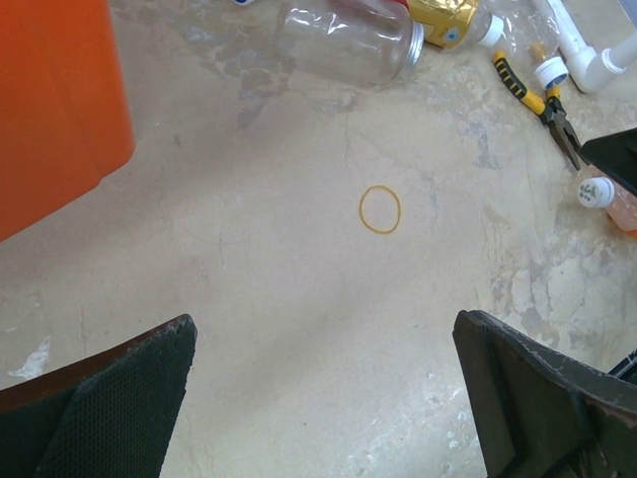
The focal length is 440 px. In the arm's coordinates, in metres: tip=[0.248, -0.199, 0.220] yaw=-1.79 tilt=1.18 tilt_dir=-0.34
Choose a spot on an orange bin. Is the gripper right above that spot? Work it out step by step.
Orange bin: at (25, 124)
Spot straight below the gripper: (262, 359)
Error right in the picture ≈ -0.144 m
Error up in the picture ≈ 0.107 m
Picture right, in the arm's axes = (cos(yaw), sin(yaw)) = (cos(-1.79), sin(-1.79)) = (-0.217, -0.976)
Picture up, in the arm's axes = (-sin(yaw), cos(yaw)) = (0.976, -0.217)
Move = error right × picture right + error up × picture up = -0.144 × (-0.217, -0.976) + 0.107 × (0.976, -0.217) = (0.136, 0.117) m
Goal = tip + move = (0.248, -0.199) + (0.136, 0.117) = (0.384, -0.082) m
Length of the move = √(0.136² + 0.117²) = 0.179 m
Lined up (within 0.02 m)? 0.179 ≥ 0.02, so no
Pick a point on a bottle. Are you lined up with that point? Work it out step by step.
Bottle: at (350, 40)
Spot straight below the gripper: (262, 359)
Error right in the picture ≈ 0.055 m
Error up in the picture ≈ 0.290 m
Picture right, in the arm's axes = (cos(yaw), sin(yaw)) = (cos(-1.79), sin(-1.79)) = (-0.217, -0.976)
Picture up, in the arm's axes = (-sin(yaw), cos(yaw)) = (0.976, -0.217)
Move = error right × picture right + error up × picture up = 0.055 × (-0.217, -0.976) + 0.290 × (0.976, -0.217) = (0.271, -0.117) m
Goal = tip + move = (0.248, -0.199) + (0.271, -0.117) = (0.519, -0.316) m
Length of the move = √(0.271² + (-0.117)²) = 0.295 m
Lined up (within 0.02 m)? 0.295 ≥ 0.02, so no
